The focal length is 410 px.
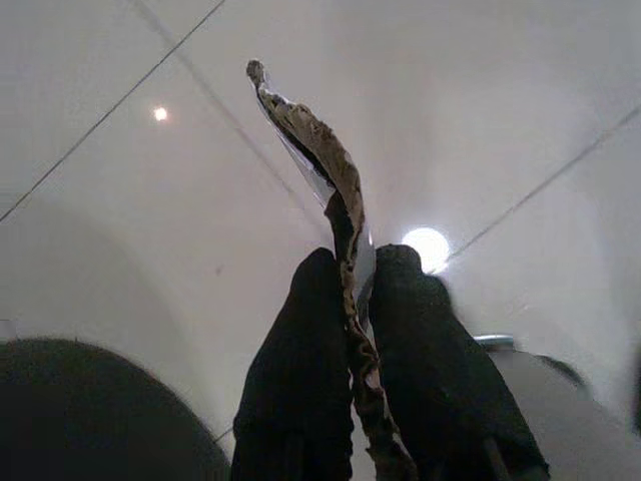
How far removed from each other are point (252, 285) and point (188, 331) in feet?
0.441

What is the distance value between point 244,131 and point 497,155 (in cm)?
37.1

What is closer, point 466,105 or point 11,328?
point 466,105

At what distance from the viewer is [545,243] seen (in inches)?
21.94

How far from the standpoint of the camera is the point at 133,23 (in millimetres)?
660

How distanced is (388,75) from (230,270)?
0.373 m

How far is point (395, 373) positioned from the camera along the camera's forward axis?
65 millimetres

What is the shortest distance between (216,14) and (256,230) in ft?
1.123

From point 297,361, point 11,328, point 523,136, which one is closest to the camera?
point 297,361

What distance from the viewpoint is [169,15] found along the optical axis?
64.2cm

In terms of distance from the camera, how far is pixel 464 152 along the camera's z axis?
57.4 centimetres

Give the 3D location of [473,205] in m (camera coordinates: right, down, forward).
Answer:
(0.214, -0.050, 0.575)

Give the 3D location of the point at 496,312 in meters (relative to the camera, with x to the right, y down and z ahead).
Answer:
(0.246, 0.100, 0.571)

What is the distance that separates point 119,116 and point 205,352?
1.360ft

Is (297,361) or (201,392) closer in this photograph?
(297,361)

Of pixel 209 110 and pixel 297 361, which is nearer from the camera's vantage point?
pixel 297 361

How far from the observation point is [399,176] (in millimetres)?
588

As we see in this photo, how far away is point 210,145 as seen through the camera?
24.92 inches

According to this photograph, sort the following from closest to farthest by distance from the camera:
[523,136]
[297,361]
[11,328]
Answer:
[297,361]
[523,136]
[11,328]

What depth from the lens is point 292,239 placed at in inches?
24.09

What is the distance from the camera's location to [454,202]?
57.9 cm

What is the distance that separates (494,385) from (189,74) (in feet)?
2.244

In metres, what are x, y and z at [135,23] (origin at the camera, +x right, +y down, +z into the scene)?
(-0.307, -0.357, 0.658)
